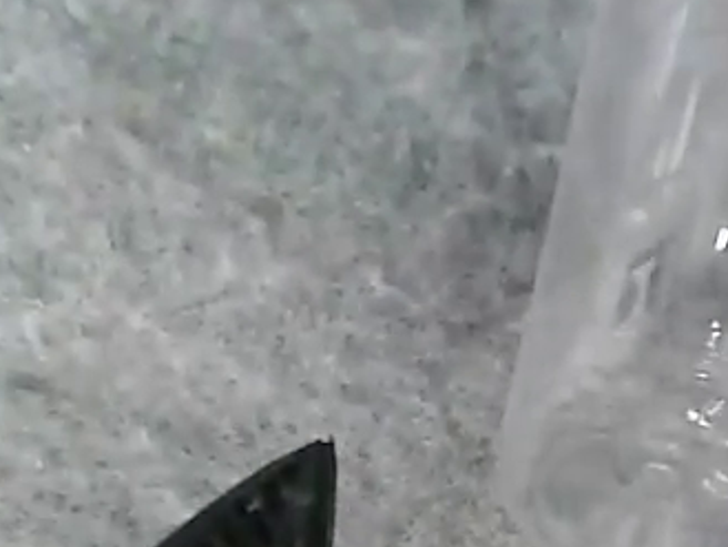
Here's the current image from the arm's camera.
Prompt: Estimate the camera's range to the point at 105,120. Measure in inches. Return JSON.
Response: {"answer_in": 5.3}

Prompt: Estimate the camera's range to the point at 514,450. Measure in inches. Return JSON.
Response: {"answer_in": 5.7}

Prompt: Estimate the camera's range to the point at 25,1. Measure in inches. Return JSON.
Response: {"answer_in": 5.1}

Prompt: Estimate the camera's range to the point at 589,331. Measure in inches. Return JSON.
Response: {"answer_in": 5.4}

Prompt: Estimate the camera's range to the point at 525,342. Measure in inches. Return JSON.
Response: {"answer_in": 5.5}

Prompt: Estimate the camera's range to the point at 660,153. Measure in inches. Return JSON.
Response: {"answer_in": 5.0}

